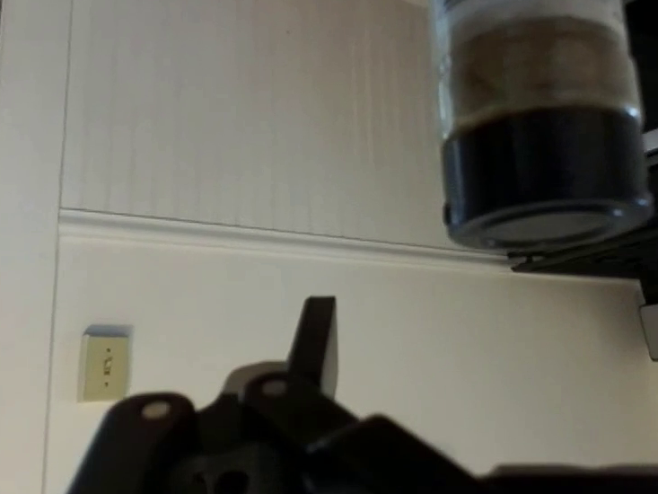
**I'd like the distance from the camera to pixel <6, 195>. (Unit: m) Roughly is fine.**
It's roughly 1.2 m from the lens.

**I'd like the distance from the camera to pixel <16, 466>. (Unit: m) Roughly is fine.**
It's roughly 1.2 m from the lens.

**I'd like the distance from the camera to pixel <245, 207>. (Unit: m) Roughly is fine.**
It's roughly 1.5 m from the lens.

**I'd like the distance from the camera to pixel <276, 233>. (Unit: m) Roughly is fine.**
It's roughly 1.5 m from the lens.

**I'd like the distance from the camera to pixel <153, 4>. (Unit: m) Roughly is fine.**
It's roughly 1.4 m from the lens.

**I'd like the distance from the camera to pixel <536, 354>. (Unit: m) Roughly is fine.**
It's roughly 1.8 m from the lens.

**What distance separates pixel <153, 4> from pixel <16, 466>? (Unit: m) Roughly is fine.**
Somewhere around 0.9 m.

